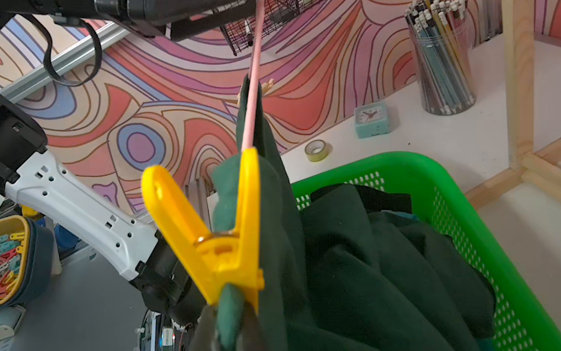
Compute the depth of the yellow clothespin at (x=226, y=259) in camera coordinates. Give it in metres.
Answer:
0.08m
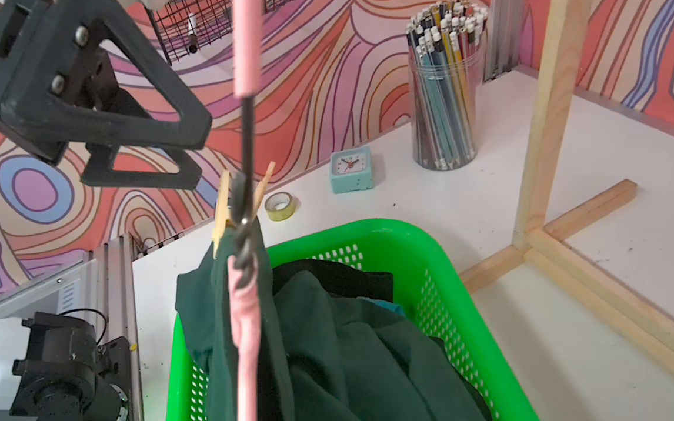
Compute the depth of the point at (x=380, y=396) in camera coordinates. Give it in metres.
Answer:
0.28m
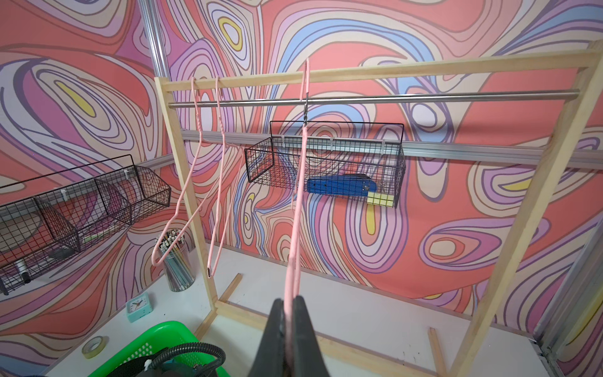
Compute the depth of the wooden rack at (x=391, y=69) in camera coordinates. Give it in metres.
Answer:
0.27m
